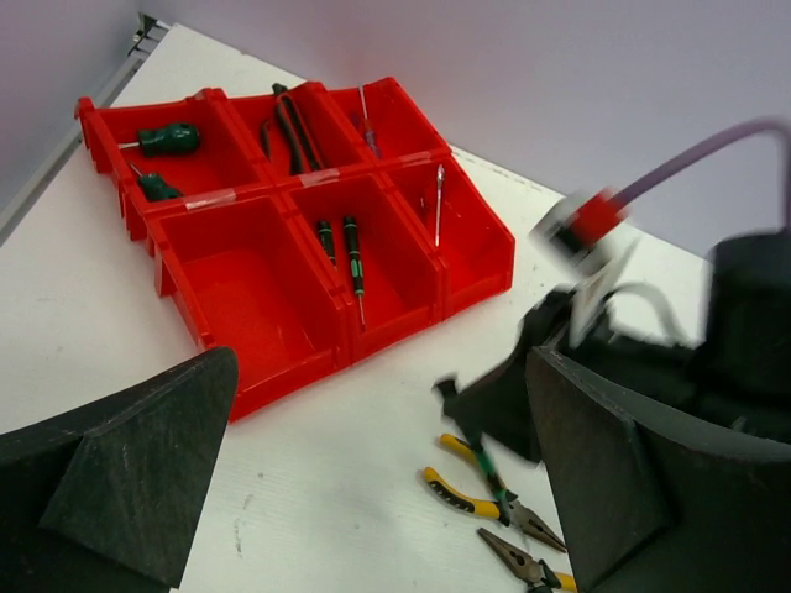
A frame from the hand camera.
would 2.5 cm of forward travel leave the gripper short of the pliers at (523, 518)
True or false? true
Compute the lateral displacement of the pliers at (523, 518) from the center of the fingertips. right by 12.6 cm
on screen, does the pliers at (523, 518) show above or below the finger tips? below
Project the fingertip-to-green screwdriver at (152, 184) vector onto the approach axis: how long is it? about 29.5 cm
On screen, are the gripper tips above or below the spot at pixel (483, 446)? above
